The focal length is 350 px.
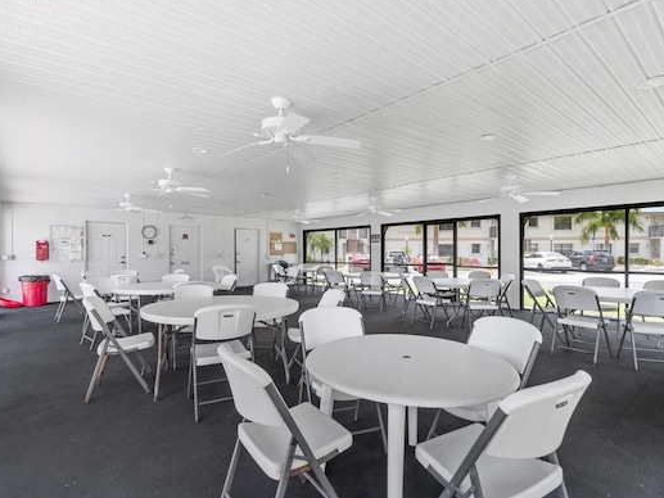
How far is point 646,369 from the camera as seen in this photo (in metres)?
3.92

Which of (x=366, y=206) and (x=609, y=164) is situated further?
(x=366, y=206)

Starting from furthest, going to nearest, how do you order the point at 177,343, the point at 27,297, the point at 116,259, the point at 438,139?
the point at 116,259 → the point at 27,297 → the point at 177,343 → the point at 438,139

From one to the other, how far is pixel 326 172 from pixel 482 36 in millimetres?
3639

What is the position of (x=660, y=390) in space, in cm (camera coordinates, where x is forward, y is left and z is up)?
(330, -314, -136)

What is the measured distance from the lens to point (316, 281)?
35.8 feet

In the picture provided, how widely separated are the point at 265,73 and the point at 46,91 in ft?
5.85

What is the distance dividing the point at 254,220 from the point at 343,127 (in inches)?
380

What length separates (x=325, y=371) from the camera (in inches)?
62.9

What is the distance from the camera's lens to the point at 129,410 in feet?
9.46

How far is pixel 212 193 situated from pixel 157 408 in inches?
211

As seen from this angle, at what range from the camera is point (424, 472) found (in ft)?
6.75

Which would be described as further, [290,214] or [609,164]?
[290,214]

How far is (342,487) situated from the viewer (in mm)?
1936

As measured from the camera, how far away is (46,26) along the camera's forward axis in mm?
2057

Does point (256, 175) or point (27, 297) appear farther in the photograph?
point (27, 297)

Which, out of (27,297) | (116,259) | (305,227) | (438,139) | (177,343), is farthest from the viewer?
(305,227)

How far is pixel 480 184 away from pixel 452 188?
1.95 ft

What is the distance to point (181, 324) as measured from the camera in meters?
2.92

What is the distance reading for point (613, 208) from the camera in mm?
6720

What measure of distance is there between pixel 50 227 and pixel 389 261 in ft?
30.4

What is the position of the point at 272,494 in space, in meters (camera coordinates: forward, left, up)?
(1.87, 0.31, -1.32)

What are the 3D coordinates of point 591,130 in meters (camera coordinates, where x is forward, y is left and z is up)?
(3.73, -2.74, 1.25)
